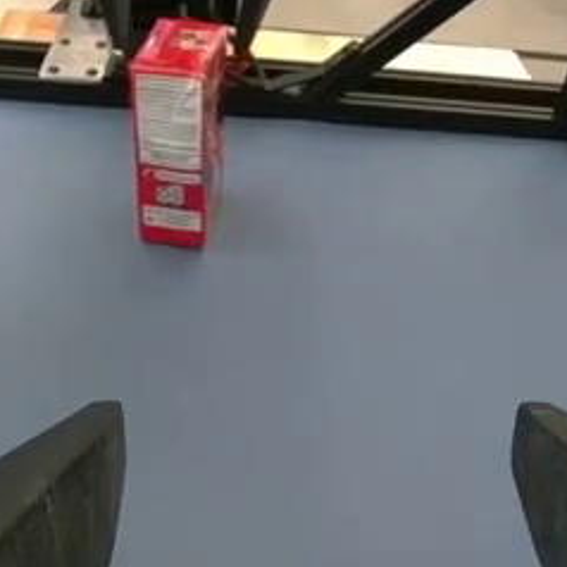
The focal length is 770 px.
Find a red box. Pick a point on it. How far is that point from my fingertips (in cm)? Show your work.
Where the fingertips would meet: at (323, 435), depth ~ 11.0 cm
Red box: at (179, 65), depth ~ 40.9 cm
Forward = object depth - fingertip depth = 40.9 - 11.0 = 29.9 cm
Right of the fingertips ~ -4.8 cm
Down from the fingertips ~ -14.4 cm
Distance = sqrt(forward**2 + right**2 + down**2) = sqrt(29.9**2 + (-4.8)**2 + (-14.4)**2) = 33.5 cm
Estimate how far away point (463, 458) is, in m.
0.39
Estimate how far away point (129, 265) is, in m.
0.47
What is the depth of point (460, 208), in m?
0.56
